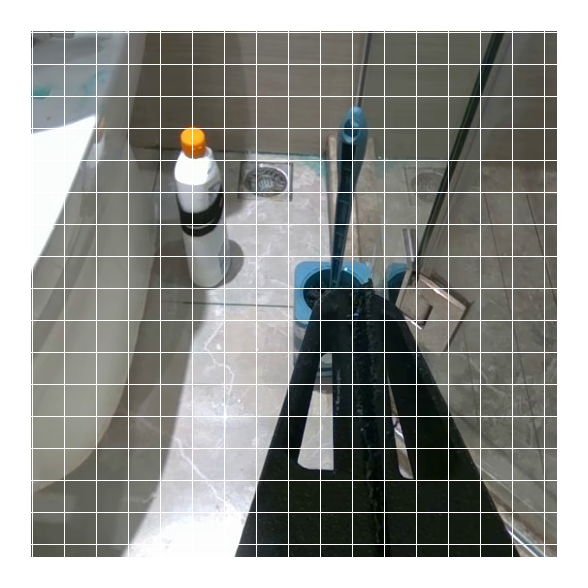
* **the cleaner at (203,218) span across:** 2 inches
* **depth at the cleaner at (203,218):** 28 inches
